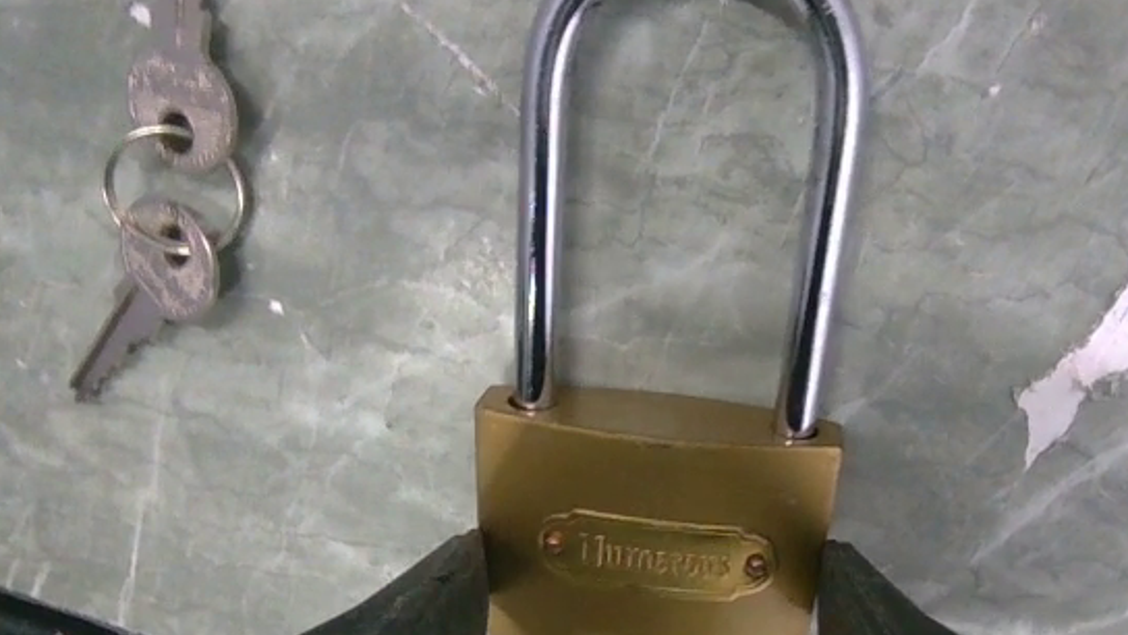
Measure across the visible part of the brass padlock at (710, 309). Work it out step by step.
Physical size ~ 4.7 cm
Opposite edges: (517, 295), (827, 318)
Size in pixels = sqrt((827 - 517)**2 + (318 - 295)**2) = 311 px
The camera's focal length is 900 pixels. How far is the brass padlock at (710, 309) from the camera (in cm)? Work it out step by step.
Depth = focal length * physical size / size in pixels = 900 * 4.7 / 311 = 13.6 cm
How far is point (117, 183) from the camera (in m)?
0.139
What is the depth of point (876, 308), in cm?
13.8
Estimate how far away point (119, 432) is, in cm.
15.9
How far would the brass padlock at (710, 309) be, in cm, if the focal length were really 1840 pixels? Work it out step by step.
Depth = focal length * physical size / size in pixels = 1840 * 4.7 / 311 = 27.8 cm
